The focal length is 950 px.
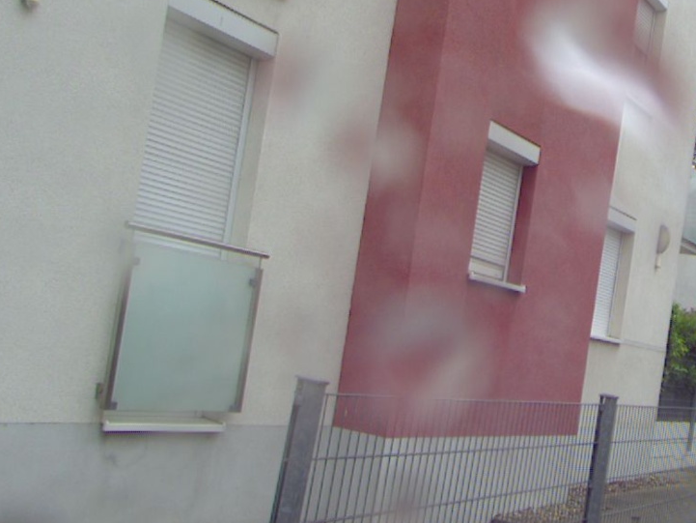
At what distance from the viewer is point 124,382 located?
6.06 m

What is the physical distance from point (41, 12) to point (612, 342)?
7.73 meters

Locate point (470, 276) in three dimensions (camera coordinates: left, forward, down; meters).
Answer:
(-1.00, 7.82, 0.11)

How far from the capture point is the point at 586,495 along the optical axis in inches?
412

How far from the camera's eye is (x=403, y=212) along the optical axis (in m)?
7.36

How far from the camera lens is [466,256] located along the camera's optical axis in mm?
7768

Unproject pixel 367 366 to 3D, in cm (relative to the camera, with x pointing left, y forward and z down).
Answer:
(-15, 737, 77)

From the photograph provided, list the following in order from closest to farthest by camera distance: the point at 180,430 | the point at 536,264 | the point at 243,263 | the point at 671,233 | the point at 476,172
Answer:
1. the point at 180,430
2. the point at 243,263
3. the point at 476,172
4. the point at 536,264
5. the point at 671,233

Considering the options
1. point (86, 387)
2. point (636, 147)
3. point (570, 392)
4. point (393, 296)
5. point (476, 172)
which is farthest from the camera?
point (636, 147)

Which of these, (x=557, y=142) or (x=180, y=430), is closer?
(x=180, y=430)

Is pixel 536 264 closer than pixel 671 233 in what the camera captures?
Yes

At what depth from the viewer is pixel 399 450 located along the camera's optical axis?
7.24 meters

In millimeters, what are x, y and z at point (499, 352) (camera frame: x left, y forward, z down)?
(-1315, 8298, 761)

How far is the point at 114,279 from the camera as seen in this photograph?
19.5 ft

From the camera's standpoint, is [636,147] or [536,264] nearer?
[536,264]

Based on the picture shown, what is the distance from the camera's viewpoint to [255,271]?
6716 mm

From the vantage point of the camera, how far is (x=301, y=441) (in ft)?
23.7

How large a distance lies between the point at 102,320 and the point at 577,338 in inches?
202

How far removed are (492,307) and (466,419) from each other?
95 cm

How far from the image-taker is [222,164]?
6.67 metres

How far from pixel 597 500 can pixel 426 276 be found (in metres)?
4.35

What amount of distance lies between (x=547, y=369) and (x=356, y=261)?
2596 mm

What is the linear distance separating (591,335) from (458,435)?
2611 millimetres
